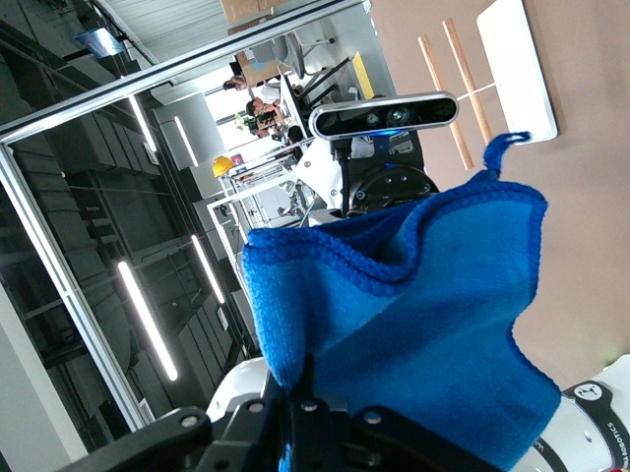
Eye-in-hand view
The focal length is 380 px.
[INFO] the towel located at (422, 334) z-depth: 0.157 meters
[INFO] further back: point (537, 148) or point (409, 222): point (537, 148)
[INFO] nearer of point (343, 315) and point (492, 166): point (343, 315)
[INFO] distance from camera to point (490, 320): 0.160 meters
